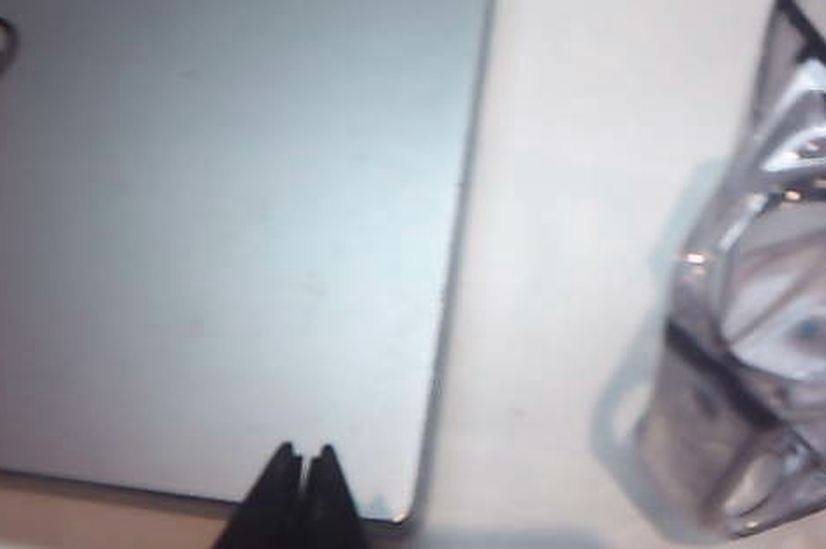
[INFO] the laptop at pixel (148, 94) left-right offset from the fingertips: 6.1 centimetres to the left
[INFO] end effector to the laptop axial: 14.1 centimetres
